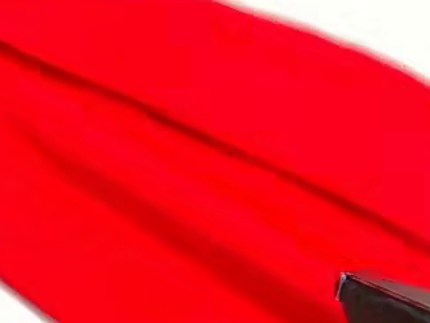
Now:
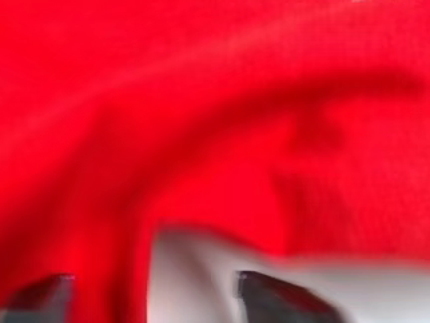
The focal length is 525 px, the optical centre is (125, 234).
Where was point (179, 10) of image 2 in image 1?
out of view
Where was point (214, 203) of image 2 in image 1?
out of view
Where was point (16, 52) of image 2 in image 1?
out of view
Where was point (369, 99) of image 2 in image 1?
out of view
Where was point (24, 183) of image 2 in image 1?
out of view
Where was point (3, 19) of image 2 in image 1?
out of view
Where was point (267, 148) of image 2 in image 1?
out of view
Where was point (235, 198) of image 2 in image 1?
out of view
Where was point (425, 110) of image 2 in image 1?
out of view
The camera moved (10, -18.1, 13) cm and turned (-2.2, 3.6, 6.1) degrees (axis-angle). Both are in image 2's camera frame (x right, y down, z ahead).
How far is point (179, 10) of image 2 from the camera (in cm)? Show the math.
Same point in image 1: out of view, so can't triangulate
Estimated depth ≈ 12.0 cm
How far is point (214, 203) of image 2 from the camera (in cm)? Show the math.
Same point in image 1: out of view, so can't triangulate
Estimated depth ≈ 10.3 cm
